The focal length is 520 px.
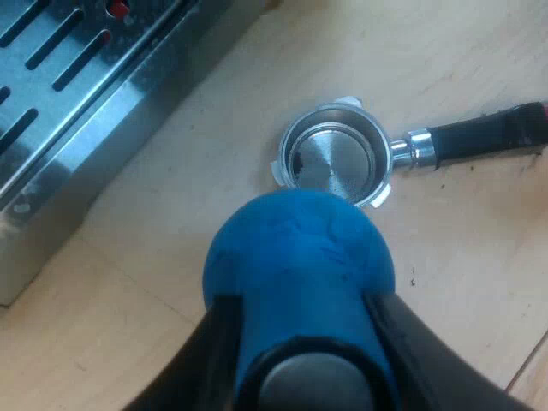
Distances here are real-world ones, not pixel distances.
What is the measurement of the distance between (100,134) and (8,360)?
0.131m

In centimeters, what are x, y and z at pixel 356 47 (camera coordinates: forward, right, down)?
(32.2, 4.7, -10.6)

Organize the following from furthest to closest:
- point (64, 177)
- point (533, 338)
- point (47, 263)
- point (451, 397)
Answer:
point (533, 338), point (47, 263), point (64, 177), point (451, 397)

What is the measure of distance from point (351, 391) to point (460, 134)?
24.7 centimetres

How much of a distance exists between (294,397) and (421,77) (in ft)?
0.939

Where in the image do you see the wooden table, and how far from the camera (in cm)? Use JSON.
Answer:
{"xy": [444, 290], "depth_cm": 30.8}

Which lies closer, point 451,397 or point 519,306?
point 451,397

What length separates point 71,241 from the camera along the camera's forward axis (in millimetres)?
285

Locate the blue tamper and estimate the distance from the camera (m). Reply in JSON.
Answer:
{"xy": [294, 257], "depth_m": 0.109}

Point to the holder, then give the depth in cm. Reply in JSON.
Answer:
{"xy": [331, 163], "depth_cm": 29.1}

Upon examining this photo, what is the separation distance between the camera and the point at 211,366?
0.293 ft

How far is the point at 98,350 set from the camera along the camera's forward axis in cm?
27.9

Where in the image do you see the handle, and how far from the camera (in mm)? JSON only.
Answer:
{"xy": [479, 139], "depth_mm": 295}

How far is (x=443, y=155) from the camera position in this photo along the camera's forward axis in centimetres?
29.3

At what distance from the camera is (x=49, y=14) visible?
0.793 ft

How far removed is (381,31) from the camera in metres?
0.326

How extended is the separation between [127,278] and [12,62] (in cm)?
12.1

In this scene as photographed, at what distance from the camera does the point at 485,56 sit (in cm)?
33.3

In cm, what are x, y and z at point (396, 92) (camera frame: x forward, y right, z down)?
(32.2, 7.1, -7.8)

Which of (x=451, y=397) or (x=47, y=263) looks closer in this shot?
(x=451, y=397)

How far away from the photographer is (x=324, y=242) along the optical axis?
0.117m
